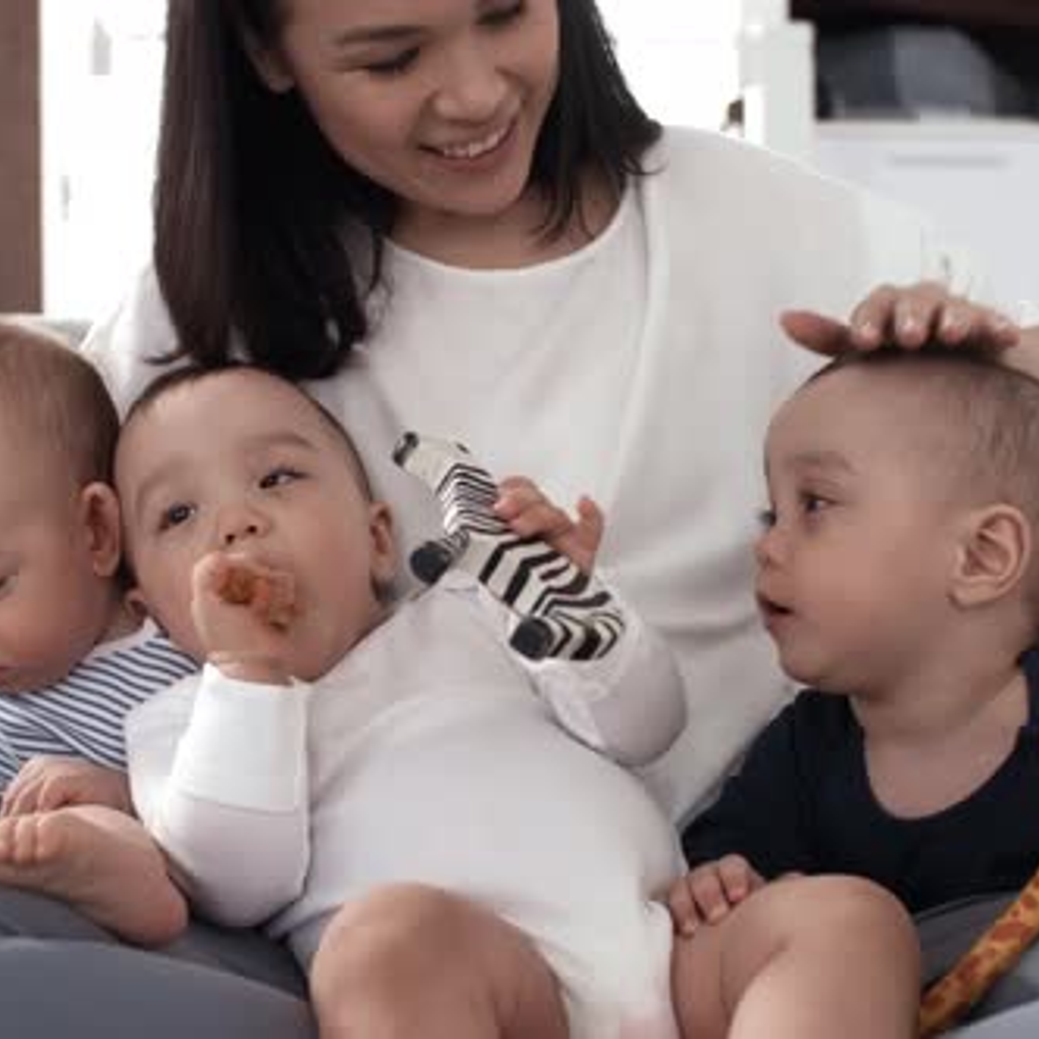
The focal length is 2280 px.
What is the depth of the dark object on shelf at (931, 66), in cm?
378.9
